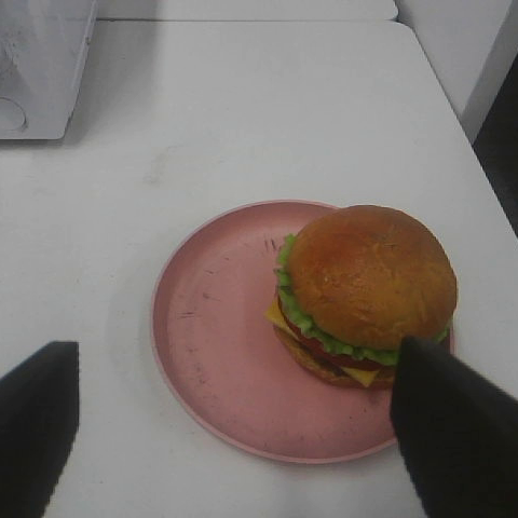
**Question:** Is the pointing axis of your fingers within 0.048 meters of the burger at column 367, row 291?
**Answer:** No.

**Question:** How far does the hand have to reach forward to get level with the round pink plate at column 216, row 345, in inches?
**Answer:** That'd be 8.8 inches.

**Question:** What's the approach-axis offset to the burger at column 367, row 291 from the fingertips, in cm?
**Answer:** 16.5 centimeters along the approach axis.

